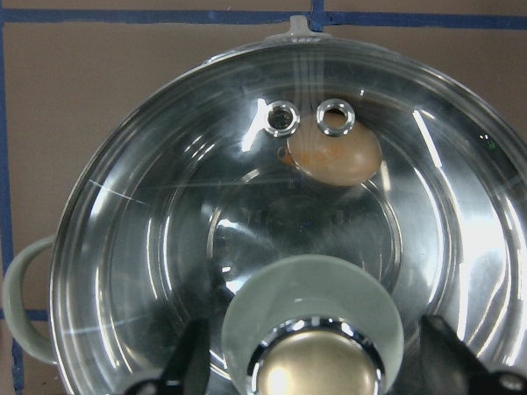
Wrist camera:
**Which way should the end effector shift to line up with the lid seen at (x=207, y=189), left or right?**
Left, that's it.

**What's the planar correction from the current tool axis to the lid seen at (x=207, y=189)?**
You'd move 62 millimeters left and 42 millimeters up.

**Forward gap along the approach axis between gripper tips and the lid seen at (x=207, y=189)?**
115 millimeters forward.

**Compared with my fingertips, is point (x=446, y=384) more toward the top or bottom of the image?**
Point (x=446, y=384) is closer to the bottom edge than the fingertips.

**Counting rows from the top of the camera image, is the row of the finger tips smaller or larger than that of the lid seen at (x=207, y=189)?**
The row number is larger for the finger tips.

